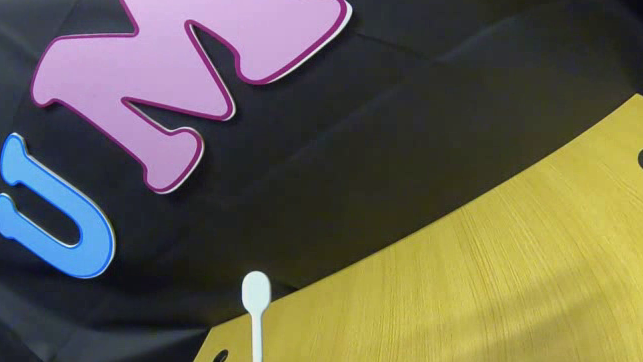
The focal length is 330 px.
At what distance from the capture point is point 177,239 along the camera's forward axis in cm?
47.7

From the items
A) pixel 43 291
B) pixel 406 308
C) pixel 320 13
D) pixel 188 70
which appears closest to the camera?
pixel 320 13

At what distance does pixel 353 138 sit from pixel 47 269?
741mm

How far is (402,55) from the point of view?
319 mm

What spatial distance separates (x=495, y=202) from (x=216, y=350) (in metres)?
0.652

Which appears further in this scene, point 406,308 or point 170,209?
point 170,209

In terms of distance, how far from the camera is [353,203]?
43.7 centimetres

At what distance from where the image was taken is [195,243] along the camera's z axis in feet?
1.586

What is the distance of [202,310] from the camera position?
2.034 ft

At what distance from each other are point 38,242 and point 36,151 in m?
0.272

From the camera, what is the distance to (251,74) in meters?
0.336

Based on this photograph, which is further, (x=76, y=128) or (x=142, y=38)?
(x=76, y=128)

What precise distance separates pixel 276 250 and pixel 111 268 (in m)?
0.350

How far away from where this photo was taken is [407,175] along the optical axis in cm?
40.8

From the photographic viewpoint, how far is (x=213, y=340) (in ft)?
2.152

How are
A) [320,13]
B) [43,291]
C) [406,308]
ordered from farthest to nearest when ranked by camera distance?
[43,291] > [406,308] > [320,13]

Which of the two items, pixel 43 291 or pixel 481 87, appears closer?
pixel 481 87

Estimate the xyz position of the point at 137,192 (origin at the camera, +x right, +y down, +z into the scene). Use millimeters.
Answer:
(-266, 10, 421)

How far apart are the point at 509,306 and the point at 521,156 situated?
225 millimetres

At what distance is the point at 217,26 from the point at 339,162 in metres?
0.229

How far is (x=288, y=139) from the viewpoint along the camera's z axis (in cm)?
38.1

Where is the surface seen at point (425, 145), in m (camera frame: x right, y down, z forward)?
(0.127, -0.053, 0.381)

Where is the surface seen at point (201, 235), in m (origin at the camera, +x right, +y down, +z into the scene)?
(-0.186, 0.093, 0.472)
